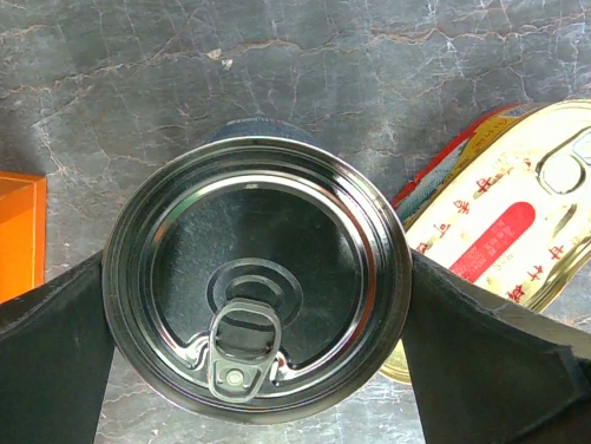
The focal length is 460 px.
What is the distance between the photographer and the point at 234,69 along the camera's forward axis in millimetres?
214

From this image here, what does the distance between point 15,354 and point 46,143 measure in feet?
0.547

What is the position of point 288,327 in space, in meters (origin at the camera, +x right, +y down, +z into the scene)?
(-0.002, 0.030, 0.131)

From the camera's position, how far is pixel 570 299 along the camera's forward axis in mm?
262

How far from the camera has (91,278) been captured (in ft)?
0.376

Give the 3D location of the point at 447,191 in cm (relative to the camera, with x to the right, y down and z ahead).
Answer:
(6.3, -1.3, 19.5)

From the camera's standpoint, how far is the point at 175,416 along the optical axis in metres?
0.264

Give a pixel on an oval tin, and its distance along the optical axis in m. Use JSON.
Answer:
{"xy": [530, 209], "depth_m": 0.203}

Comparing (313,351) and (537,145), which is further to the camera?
(537,145)

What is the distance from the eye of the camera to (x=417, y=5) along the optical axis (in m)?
0.213

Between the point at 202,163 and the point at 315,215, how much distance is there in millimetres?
32

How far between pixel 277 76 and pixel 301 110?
2.0cm

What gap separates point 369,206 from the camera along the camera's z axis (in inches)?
4.79

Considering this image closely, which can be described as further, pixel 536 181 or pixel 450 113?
pixel 450 113

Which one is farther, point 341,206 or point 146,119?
point 146,119

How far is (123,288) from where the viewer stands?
12.0cm

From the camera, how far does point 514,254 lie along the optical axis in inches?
8.20
